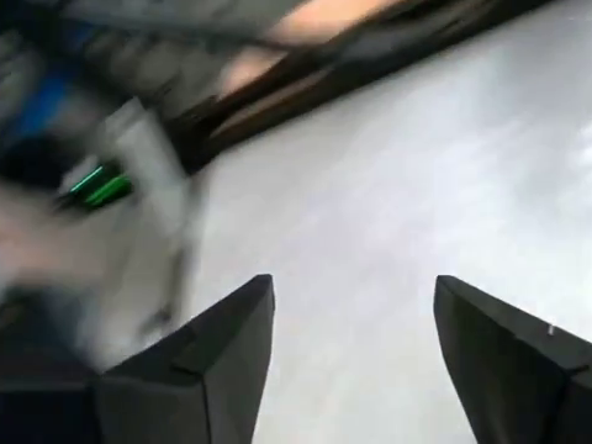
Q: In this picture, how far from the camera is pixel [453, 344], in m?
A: 0.09 metres
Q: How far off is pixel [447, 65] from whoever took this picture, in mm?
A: 321 millimetres
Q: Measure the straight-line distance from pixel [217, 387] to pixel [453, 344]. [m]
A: 0.05 metres
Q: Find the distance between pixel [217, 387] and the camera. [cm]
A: 6 centimetres
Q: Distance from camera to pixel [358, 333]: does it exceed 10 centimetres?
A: Yes
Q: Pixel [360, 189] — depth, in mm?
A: 320 millimetres
